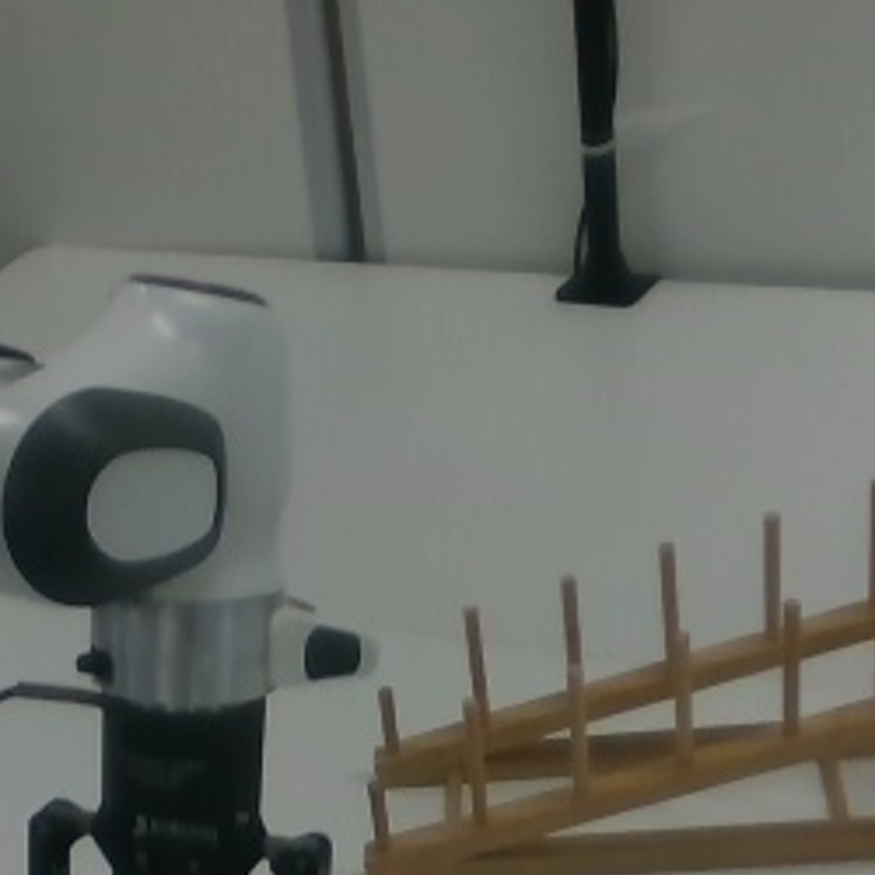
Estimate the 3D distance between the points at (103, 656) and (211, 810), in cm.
8.4
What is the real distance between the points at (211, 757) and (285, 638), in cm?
6.2
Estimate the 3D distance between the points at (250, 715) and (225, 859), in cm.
7.0
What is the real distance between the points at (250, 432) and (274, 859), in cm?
20.0
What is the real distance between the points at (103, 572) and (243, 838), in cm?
17.5
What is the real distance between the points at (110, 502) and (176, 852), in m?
0.206
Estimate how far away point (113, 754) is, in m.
0.951
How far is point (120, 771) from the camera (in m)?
0.949
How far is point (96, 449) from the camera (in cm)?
82.2
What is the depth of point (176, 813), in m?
0.944
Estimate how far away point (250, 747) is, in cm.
95.4
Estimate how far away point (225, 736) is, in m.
0.941
